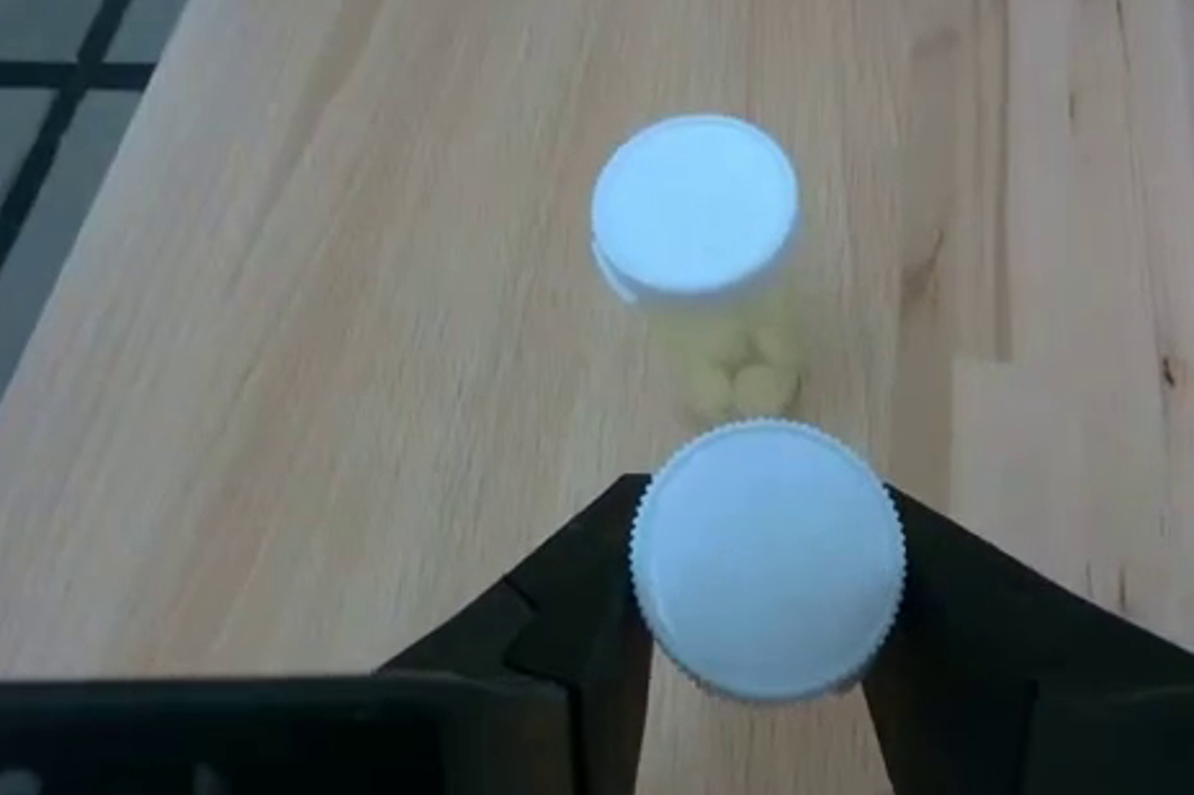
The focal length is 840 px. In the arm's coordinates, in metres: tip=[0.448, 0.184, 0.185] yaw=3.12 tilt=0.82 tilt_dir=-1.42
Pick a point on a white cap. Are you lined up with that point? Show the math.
White cap: pixel (765, 539)
Where the gripper would land if lowered vertically: (744, 514)
Offset right in the image ≈ 0.005 m
Offset up in the image ≈ -0.012 m
Image right, in the arm's axes = (cos(yaw), sin(yaw)) = (cos(3.12), sin(3.12)) = (-1.000, 0.022)
Image up, in the arm's axes = (-sin(yaw), cos(yaw)) = (-0.022, -1.000)
Move = offset right × image right + offset up × image up = 0.005 × (-1.000, 0.022) + (-0.012) × (-0.022, -1.000) = (-0.005, 0.012) m
New position = tip + move = (0.448, 0.184) + (-0.005, 0.012) = (0.443, 0.196) m
Distance to move = √((-0.005)² + 0.012²) = 0.013 m
Lined up (within 0.02 m)? 0.013 < 0.02, so yes
